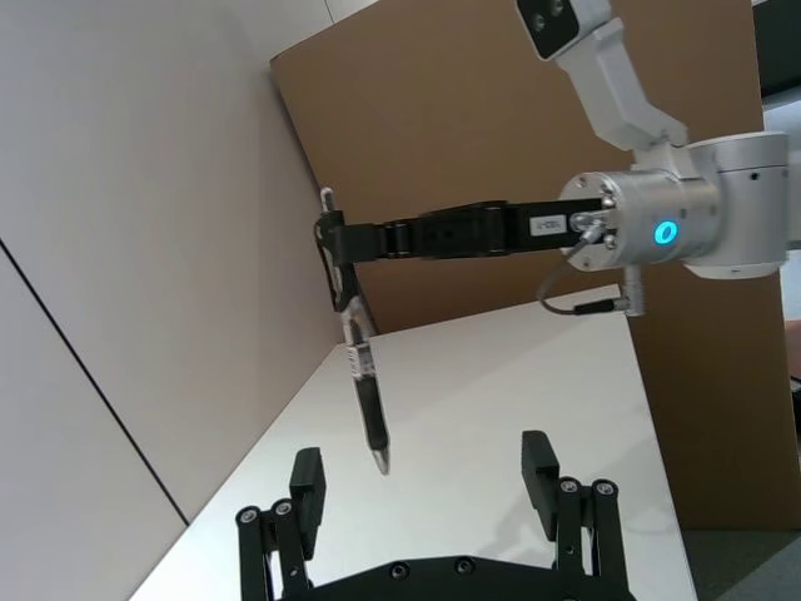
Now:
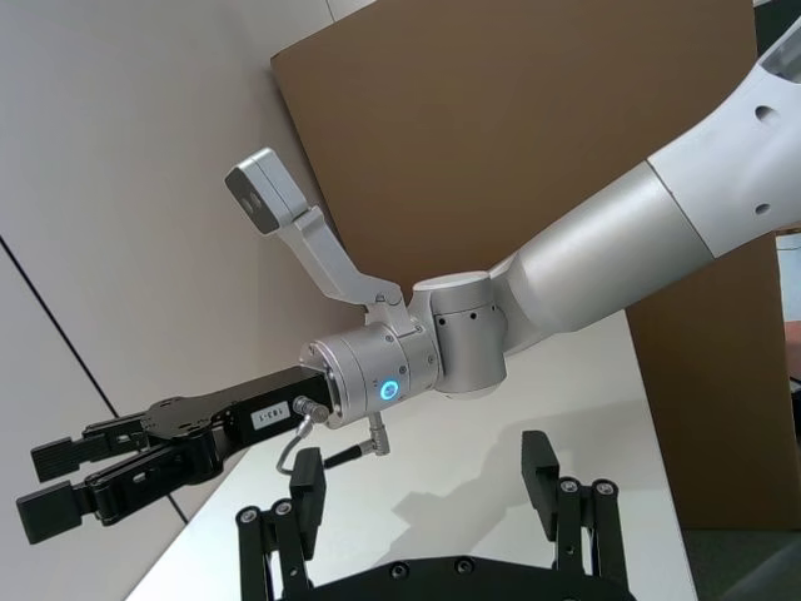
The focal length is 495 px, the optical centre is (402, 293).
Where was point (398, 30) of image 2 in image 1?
[398, 31]
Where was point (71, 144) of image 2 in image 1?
[71, 147]
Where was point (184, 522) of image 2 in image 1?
[185, 524]
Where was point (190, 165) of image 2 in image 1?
[190, 167]
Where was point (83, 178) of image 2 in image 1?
[83, 181]
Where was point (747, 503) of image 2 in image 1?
[747, 503]
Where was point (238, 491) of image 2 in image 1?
[239, 492]
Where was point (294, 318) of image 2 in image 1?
[294, 319]
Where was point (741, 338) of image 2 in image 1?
[741, 338]
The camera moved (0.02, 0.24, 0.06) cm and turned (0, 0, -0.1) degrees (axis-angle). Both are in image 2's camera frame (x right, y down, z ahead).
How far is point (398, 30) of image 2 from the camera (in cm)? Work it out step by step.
Same point in image 1: (398, 31)
Lens distortion: small
Without the rotation = (398, 31) rotated by (0, 0, 0.1) degrees = (398, 31)
Shift in y = 31 − 30 = 1 px, too small to triangulate
Depth by eye ≈ 76.8 cm
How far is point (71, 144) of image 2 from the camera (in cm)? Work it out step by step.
Same point in image 1: (71, 147)
Lens distortion: small
Without the rotation = (71, 147) rotated by (0, 0, 0.1) degrees = (71, 146)
Shift in y = 146 − 144 = 2 px, too small to triangulate
Depth by eye ≈ 53.5 cm
